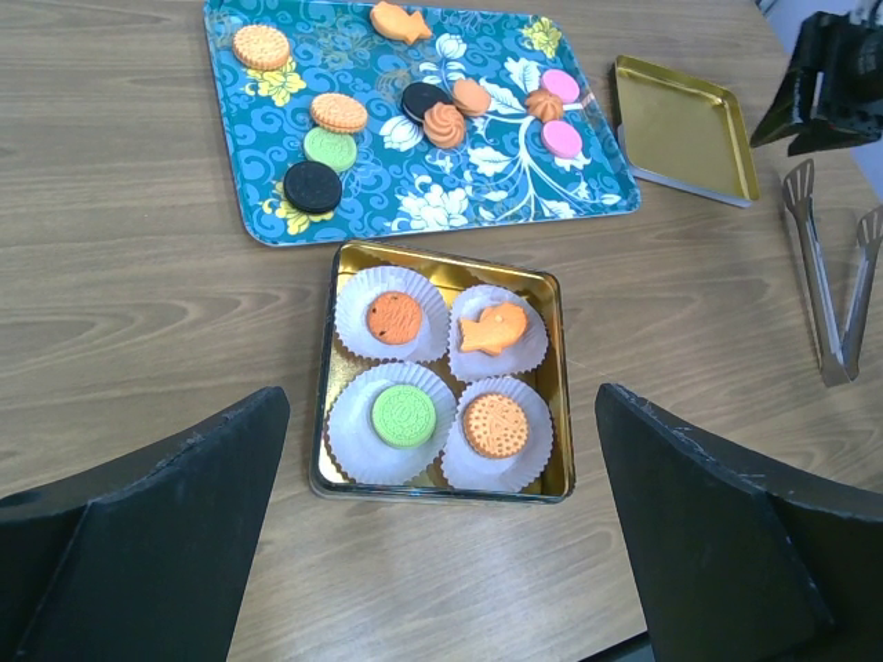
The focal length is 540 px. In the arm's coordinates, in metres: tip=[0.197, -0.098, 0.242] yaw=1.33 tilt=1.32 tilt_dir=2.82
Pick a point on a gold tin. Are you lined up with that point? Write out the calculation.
Gold tin: pixel (451, 275)
Spot straight below the gripper: (344, 505)
Error right in the picture ≈ 0.068 m
Error up in the picture ≈ 0.171 m
Picture right, in the arm's axes = (cos(yaw), sin(yaw)) = (cos(1.33), sin(1.33)) = (0.238, 0.971)
Picture up, in the arm's axes = (-sin(yaw), cos(yaw)) = (-0.971, 0.238)
Move = error right × picture right + error up × picture up = 0.068 × (0.238, 0.971) + 0.171 × (-0.971, 0.238) = (-0.150, 0.107) m
New position = tip + move = (0.197, -0.098) + (-0.150, 0.107) = (0.047, 0.009) m
Distance to move = √((-0.150)² + 0.107²) = 0.184 m
Lined up (within 0.02 m)? 0.184 ≥ 0.02, so no
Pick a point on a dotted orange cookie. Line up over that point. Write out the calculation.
Dotted orange cookie: pixel (262, 48)
Spot straight below the gripper: (344, 505)
Error right in the picture ≈ -0.101 m
Error up in the picture ≈ 0.376 m
Picture right, in the arm's axes = (cos(yaw), sin(yaw)) = (cos(1.33), sin(1.33)) = (0.238, 0.971)
Picture up, in the arm's axes = (-sin(yaw), cos(yaw)) = (-0.971, 0.238)
Move = error right × picture right + error up × picture up = -0.101 × (0.238, 0.971) + 0.376 × (-0.971, 0.238) = (-0.389, -0.009) m
New position = tip + move = (0.197, -0.098) + (-0.389, -0.009) = (-0.192, -0.107) m
Distance to move = √((-0.389)² + (-0.009)²) = 0.389 m
Already lined up (within 0.02 m)? 0.389 ≥ 0.02, so no
